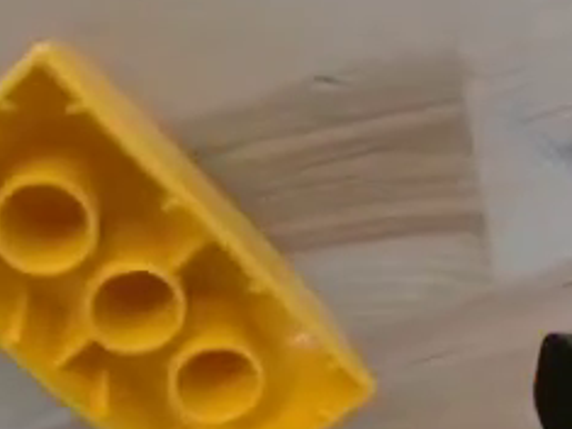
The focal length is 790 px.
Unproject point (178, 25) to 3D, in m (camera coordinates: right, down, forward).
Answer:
(-0.015, -0.026, 0.107)

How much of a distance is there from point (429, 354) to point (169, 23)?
71 millimetres

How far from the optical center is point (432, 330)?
0.136 meters

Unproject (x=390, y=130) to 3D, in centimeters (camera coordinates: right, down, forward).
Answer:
(1.5, -1.2, 12.0)

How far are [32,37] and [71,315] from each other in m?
0.038

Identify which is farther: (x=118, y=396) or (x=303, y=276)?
(x=303, y=276)

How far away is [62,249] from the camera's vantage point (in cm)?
9.5

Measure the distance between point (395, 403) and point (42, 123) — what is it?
8.2 cm

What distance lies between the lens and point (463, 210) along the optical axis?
0.128m

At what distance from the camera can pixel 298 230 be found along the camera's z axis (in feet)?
0.405

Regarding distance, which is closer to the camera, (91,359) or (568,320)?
(91,359)

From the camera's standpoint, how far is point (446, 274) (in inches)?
5.19

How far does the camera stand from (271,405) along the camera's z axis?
112 millimetres

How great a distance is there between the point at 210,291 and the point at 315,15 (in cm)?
4.1

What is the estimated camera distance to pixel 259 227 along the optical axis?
0.402ft

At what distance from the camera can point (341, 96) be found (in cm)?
11.6

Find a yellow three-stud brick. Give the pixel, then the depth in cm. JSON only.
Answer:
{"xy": [115, 342], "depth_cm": 10.0}

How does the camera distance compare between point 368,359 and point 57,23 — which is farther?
point 368,359
